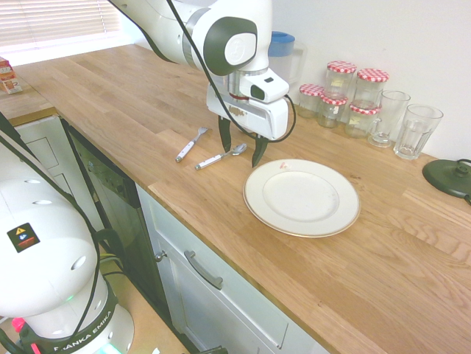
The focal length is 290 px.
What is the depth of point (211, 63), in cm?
43.2
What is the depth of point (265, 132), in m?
0.572
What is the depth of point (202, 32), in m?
0.416
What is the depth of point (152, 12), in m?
0.440
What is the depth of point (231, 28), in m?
0.413
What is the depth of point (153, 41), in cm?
47.9
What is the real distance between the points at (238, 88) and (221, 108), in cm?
9.9
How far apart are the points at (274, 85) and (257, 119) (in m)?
0.075
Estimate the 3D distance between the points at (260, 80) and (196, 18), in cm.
15.3
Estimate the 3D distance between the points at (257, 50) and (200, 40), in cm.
10.2
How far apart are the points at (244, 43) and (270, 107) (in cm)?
12.5
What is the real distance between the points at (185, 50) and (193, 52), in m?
0.017
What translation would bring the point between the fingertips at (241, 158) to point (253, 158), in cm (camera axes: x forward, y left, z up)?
-4.5, -2.5, -0.3
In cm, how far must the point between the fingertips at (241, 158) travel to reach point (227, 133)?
6.9
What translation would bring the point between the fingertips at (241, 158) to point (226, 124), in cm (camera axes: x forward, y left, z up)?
-3.4, 3.5, 7.4
